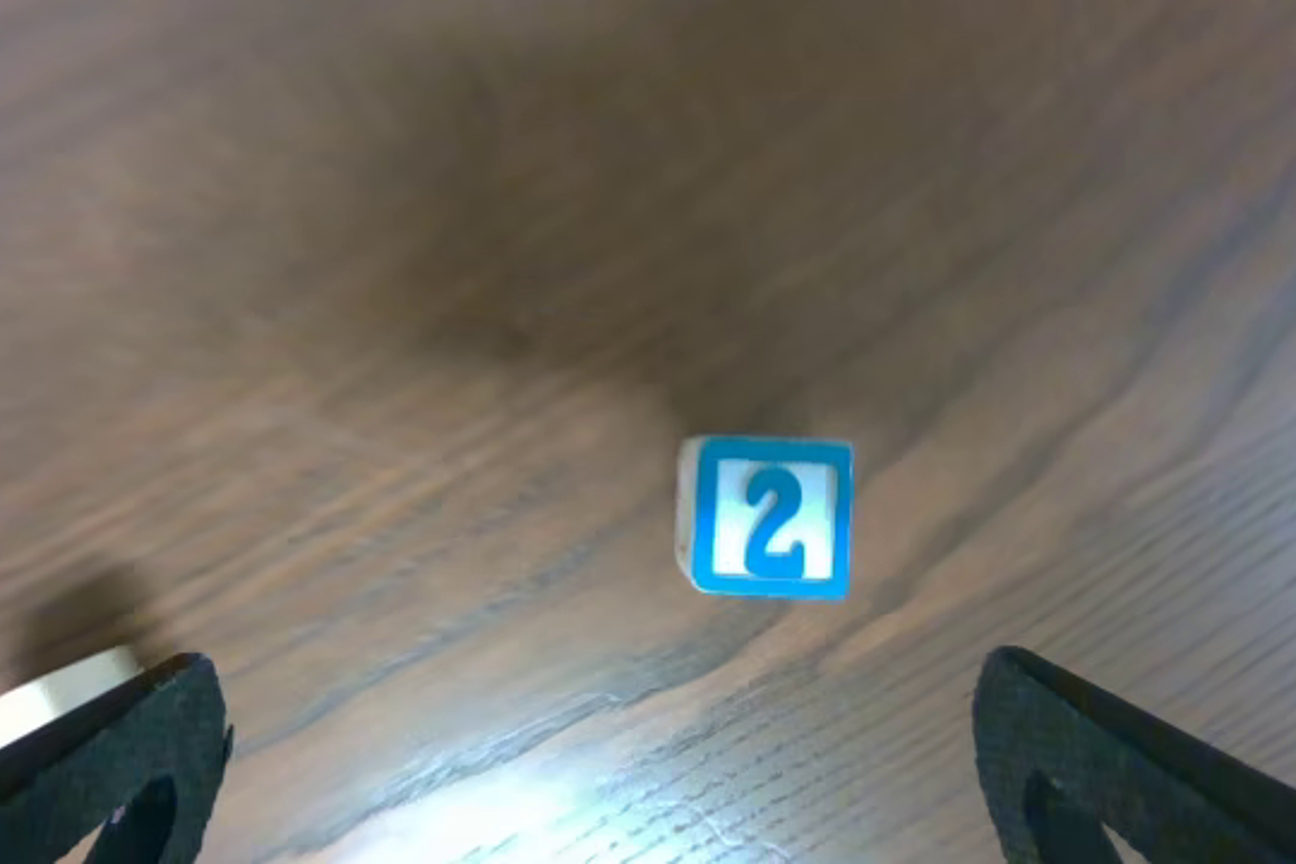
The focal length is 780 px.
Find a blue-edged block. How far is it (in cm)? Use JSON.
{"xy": [764, 495], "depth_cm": 14.6}
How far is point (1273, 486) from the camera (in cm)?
17.6
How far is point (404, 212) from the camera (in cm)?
18.2
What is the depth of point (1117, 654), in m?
0.17
